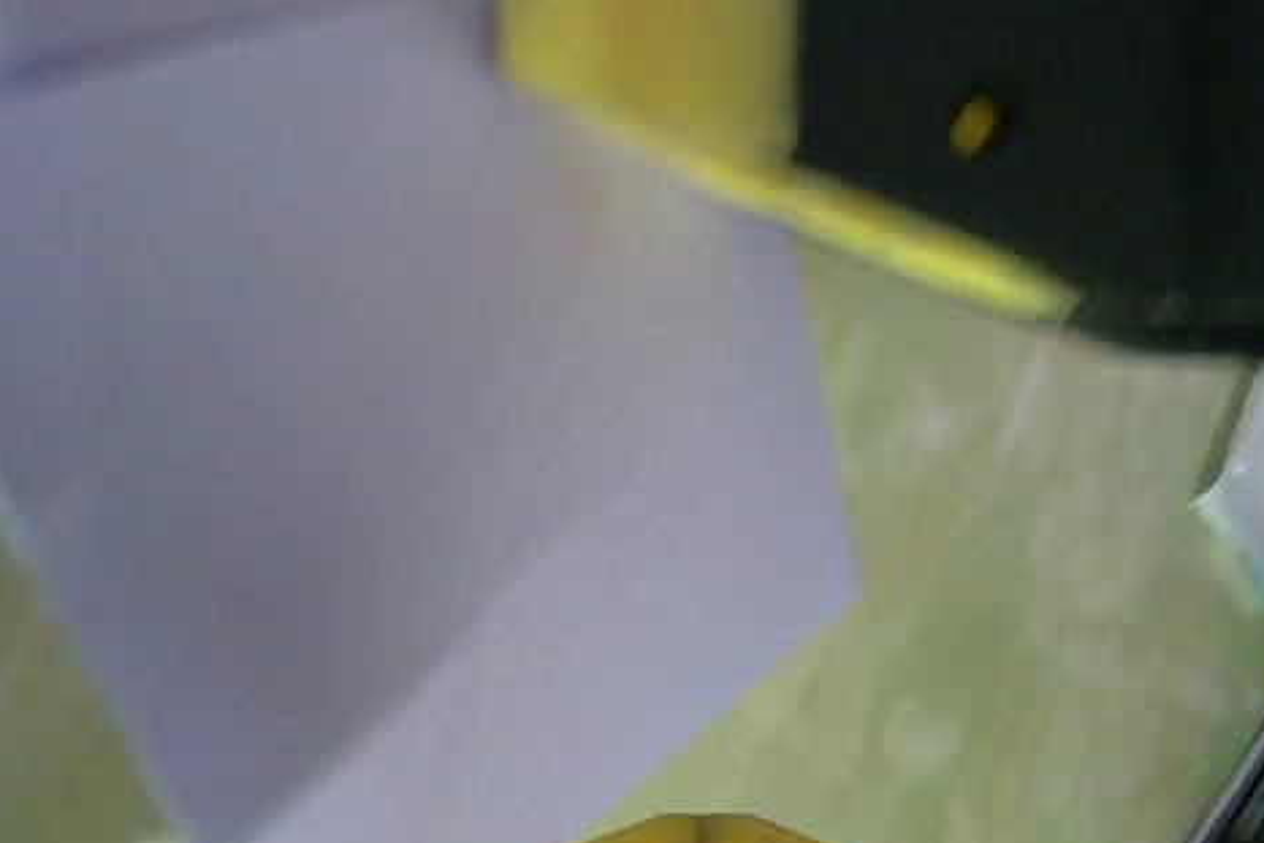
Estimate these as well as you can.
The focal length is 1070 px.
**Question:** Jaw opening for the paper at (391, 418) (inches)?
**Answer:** 3.3 inches.

